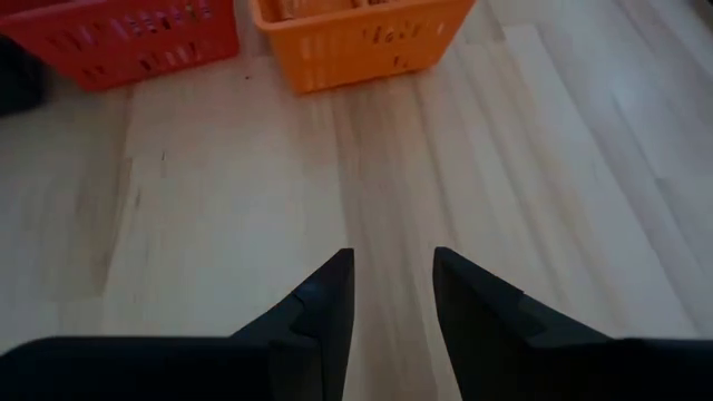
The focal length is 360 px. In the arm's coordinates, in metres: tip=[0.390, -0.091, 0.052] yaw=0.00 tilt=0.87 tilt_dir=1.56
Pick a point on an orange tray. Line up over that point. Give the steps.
Orange tray: at (354, 40)
Where the gripper would land: (383, 305)
Gap right in the image: about -0.015 m
Gap up in the image: about 0.116 m
Image right, in the arm's axes = (cos(yaw), sin(yaw)) = (cos(0.00), sin(0.00)) = (1.000, 0.000)
Image up, in the arm's axes = (-sin(yaw), cos(yaw)) = (0.000, 1.000)
Move = gap right * image right + gap up * image up = -0.015 * (1.000, 0.000) + 0.116 * (0.000, 1.000) = (-0.015, 0.116) m
New position = tip + move = (0.390, -0.091) + (-0.015, 0.116) = (0.375, 0.025) m
Length of the move = sqrt((-0.015)^2 + 0.116^2) = 0.117 m
Lined up before moving (within 0.02 m)? 0.117 >= 0.02, so no
